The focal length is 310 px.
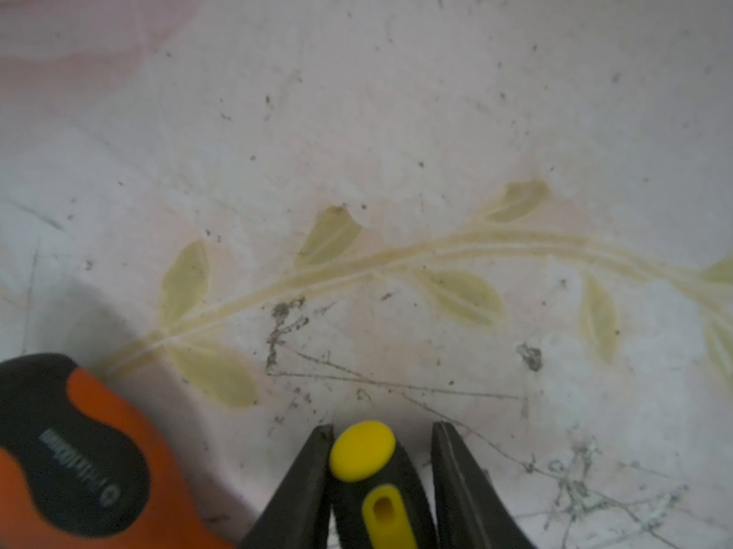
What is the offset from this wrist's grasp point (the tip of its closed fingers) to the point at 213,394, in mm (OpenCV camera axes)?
(-53, -13, 4)

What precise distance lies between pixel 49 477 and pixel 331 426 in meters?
0.065

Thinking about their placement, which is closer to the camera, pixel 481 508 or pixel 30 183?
pixel 481 508

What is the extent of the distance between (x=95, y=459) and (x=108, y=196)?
0.066 m

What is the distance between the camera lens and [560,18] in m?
0.082

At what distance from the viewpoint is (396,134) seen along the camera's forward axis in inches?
3.48

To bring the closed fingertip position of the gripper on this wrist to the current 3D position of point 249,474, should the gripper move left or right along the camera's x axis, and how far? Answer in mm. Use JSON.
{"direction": "left", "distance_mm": 43}

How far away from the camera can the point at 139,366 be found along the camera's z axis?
0.329 feet

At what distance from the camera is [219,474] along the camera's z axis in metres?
0.103

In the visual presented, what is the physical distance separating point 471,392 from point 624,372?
0.160 feet

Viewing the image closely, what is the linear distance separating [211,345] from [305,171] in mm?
58

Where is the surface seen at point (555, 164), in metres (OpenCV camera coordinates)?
(0.056, -0.030, 0.087)

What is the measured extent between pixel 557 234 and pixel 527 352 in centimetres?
3.5

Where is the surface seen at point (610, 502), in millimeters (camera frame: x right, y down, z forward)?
(81, 70, 99)

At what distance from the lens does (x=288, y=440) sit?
0.101 m

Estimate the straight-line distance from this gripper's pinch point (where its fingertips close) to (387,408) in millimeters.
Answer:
9

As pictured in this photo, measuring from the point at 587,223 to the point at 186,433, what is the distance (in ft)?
0.454

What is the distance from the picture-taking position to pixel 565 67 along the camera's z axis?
0.084 metres

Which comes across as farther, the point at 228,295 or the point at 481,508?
the point at 228,295

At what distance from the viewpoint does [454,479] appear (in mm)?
73

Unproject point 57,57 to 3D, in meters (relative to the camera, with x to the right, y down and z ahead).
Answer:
(-0.087, -0.057, 0.090)

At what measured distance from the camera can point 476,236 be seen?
9.1 cm

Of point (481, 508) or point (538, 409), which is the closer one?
point (481, 508)

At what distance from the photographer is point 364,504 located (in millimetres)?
75

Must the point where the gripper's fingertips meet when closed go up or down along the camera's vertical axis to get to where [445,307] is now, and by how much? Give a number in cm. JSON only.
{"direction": "up", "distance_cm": 3.9}
